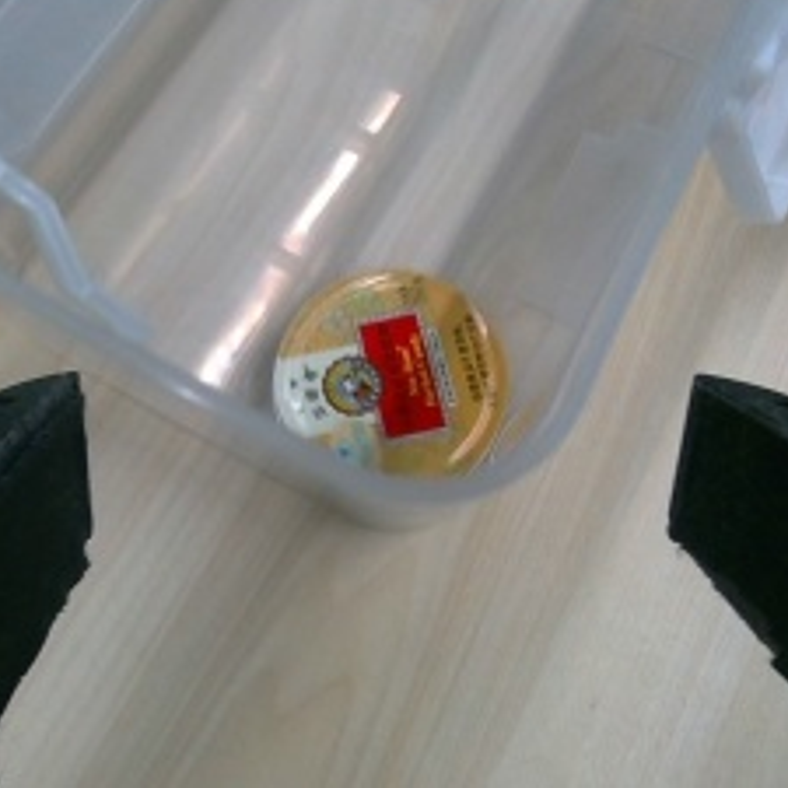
Q1. Can you estimate how wide the round gold candy tin seen at (390, 365) actually is?
(1) 11 centimetres (2) 7 centimetres
A1. (2) 7 centimetres

Q2. How far does the camera sit from the round gold candy tin seen at (390, 365)?
(1) 24 centimetres (2) 41 centimetres
A2. (1) 24 centimetres

